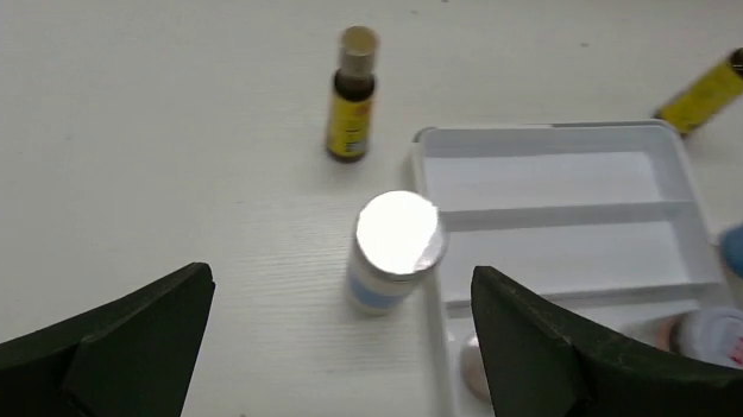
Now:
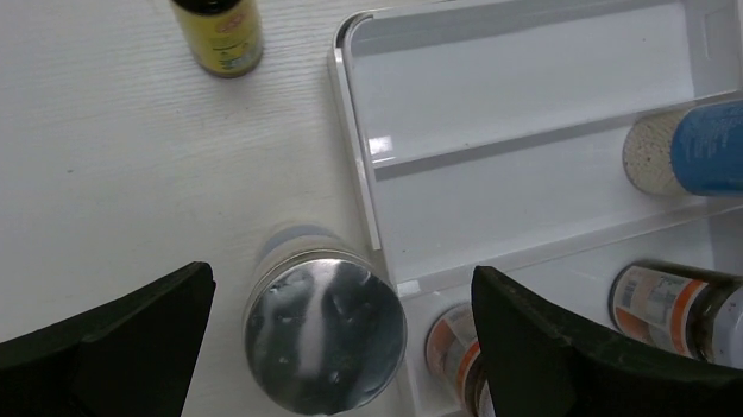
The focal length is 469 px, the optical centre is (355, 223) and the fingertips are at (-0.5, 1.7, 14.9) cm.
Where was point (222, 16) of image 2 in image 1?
[358, 103]
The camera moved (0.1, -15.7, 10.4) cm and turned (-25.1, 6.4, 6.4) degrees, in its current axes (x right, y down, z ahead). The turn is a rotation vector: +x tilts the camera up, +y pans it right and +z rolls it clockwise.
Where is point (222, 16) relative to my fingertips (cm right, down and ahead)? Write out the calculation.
Same point in image 1: (358, 103)
Lens distortion: small
Without the rotation = (358, 103) rotated by (25.1, -6.4, -6.4) degrees = (268, -161)
Disparity in y = -161 - 16 = -177 px
Pixels from centre = -161 - 223 = -384 px
Depth = (focal length * move down - pixels from centre * move ahead) / disparity = (469 * (-15.7) - (-384) * 10.4) / (-177) = (-7363.3 - (-3993.6)) / (-177) = -3369.7 / (-177) = 19.0 cm
Right of the camera ~ -5.5 cm
Down from the camera ~ -8.5 cm
Offset = (right, down, depth) - fingertips = (-5.5, -8.5, 19.0) - (-0.5, 1.7, 14.9) = (-5.0, -10.2, 4.1) cm
Between the fingers? no
